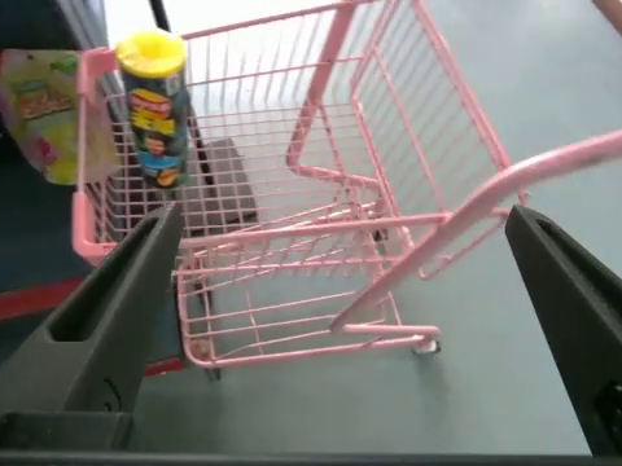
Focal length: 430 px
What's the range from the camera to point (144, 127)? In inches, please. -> 19.3
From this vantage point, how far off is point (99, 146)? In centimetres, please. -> 55.1
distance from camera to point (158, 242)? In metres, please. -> 0.108
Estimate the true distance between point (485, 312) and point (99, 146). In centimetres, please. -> 108.7
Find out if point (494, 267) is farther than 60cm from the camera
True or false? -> true
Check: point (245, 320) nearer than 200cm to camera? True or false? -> true
